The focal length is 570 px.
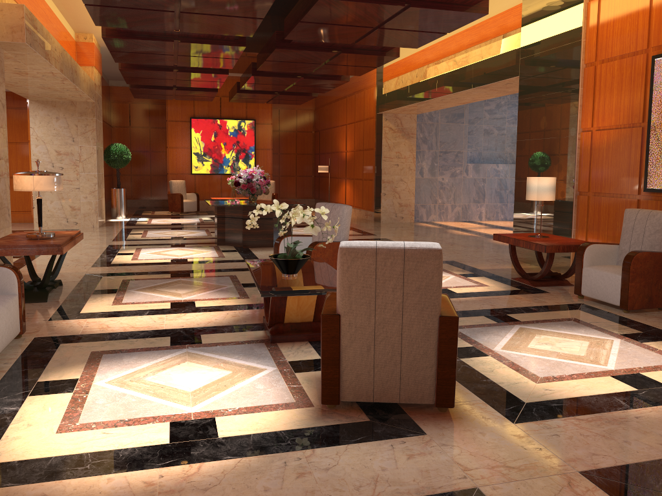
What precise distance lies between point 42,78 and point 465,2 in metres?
6.60

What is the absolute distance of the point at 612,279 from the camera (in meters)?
5.57

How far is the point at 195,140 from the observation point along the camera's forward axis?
1753 centimetres

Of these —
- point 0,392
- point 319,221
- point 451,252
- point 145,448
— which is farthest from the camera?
point 451,252

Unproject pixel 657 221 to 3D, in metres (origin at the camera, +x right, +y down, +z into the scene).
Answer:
(3.20, -0.04, 5.62)

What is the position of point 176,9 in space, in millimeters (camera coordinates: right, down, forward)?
(-1924, -2695, 7149)

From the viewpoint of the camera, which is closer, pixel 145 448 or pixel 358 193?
pixel 145 448

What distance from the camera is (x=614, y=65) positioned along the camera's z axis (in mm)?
6715

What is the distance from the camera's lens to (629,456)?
271cm

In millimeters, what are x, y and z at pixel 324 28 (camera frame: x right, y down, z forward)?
(-85, -2721, 7903)

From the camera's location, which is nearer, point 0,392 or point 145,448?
point 145,448

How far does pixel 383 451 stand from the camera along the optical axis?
275 cm

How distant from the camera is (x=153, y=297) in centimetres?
594

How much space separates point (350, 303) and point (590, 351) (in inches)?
89.9

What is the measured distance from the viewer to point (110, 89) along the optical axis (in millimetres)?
18855

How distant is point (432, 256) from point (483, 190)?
42.2 ft

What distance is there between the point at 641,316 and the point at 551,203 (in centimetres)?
270

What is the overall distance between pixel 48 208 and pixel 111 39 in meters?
5.16

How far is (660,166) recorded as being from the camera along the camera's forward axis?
604cm

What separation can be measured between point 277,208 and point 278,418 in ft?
5.81

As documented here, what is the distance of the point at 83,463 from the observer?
8.54 feet

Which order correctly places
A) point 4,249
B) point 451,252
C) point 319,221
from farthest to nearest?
point 451,252 → point 319,221 → point 4,249

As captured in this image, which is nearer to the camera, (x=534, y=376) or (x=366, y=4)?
(x=534, y=376)
